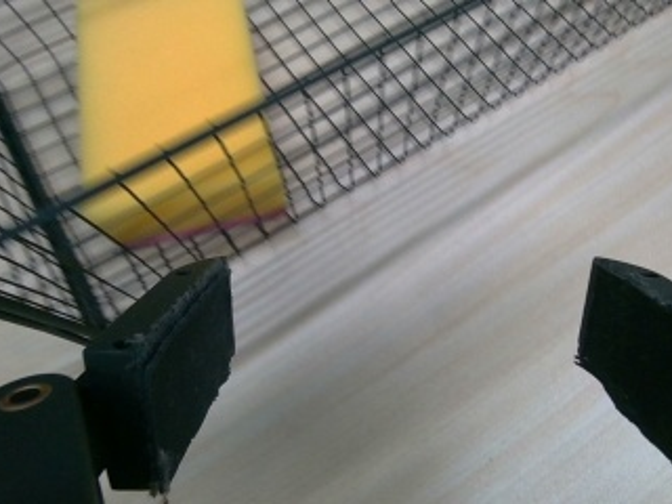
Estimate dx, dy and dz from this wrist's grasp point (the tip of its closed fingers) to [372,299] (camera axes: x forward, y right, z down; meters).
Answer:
(0.069, -0.003, 0.012)

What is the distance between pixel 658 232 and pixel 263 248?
165mm

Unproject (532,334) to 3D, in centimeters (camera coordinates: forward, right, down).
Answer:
(17.1, 7.6, 3.2)

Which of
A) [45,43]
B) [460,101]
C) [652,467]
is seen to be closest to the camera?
[652,467]

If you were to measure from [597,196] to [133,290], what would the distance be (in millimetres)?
198

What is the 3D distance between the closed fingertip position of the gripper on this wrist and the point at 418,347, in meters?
0.069

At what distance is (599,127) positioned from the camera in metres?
0.200

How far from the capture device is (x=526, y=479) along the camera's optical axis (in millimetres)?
155

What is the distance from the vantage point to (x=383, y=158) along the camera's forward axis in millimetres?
201

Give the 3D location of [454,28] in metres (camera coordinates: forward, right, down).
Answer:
(0.223, 0.060, -0.112)

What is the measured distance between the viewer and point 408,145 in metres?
0.202

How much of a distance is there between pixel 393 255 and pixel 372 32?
11.8 centimetres

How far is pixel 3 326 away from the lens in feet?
0.611

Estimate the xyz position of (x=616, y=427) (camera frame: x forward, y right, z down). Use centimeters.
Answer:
(15.8, 10.2, 6.4)

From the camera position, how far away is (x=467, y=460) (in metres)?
0.158

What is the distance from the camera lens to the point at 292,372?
0.566 ft

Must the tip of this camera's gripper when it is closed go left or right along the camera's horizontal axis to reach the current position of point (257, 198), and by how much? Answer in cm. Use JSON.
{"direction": "left", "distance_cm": 4.8}

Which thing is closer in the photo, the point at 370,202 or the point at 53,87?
the point at 370,202

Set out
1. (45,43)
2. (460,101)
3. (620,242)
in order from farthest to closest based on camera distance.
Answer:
(45,43)
(460,101)
(620,242)

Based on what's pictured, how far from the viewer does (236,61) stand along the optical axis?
18.2cm

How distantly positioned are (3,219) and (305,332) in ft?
0.458

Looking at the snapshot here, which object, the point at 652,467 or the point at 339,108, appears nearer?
the point at 652,467

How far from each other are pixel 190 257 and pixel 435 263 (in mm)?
101

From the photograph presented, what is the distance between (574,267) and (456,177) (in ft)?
0.201

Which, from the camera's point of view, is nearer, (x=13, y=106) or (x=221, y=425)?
(x=221, y=425)

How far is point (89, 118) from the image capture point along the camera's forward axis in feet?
0.575

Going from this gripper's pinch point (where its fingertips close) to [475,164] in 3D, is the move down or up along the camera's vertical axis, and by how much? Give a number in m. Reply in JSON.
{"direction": "up", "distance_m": 0.045}
